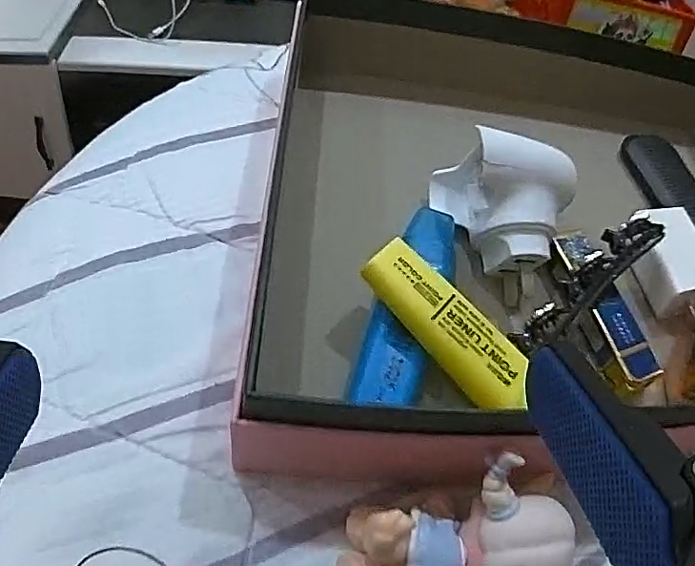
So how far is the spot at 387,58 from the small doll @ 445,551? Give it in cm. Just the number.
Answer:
25.4
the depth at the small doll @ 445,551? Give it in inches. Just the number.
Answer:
6.6
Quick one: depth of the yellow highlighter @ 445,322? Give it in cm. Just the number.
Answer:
20.8
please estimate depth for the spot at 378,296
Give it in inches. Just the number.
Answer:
8.7
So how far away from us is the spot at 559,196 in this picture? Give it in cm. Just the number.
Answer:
24.2
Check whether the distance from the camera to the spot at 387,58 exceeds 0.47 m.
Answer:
no
